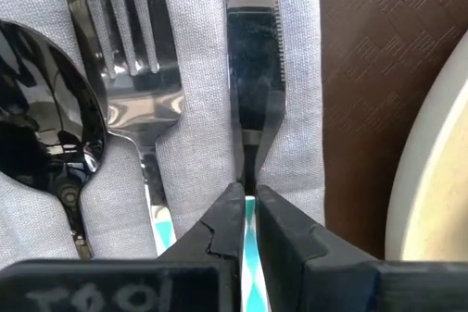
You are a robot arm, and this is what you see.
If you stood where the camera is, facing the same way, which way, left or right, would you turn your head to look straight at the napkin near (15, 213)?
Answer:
Left.
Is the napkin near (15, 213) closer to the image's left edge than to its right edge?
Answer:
Yes.
